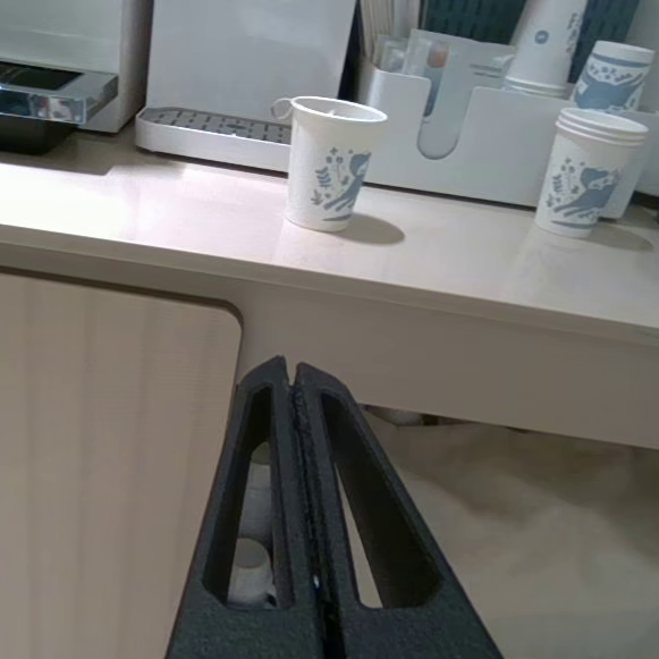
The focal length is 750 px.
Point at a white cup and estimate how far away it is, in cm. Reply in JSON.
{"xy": [617, 66], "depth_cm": 67.8}
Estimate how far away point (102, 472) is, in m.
0.622
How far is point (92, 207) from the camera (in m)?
0.565
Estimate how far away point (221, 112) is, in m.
0.760
